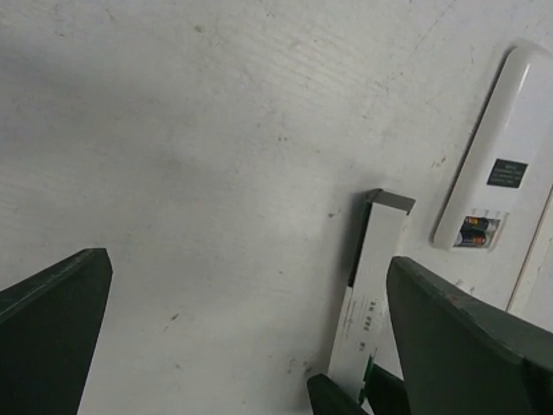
Which is at a greater distance from the camera, point 305,76 or point 73,115? Answer in JSON. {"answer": "point 305,76"}
What is the true 3D distance from point 125,220 to point 243,20, in millimetres? Answer in JSON. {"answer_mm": 95}
how far apart point 73,115 and point 212,194
Give it in millimetres. Answer in JSON. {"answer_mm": 71}
How much distance separates the camera from point 243,20, in millimetres? Answer in JSON. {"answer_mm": 210}
How far back from the lens is point 247,2, in millimetres? Answer in JSON. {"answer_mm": 207}
Could you work out the distance between point 248,64 and point 247,2, in millimetres? Answer in JSON. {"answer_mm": 25}
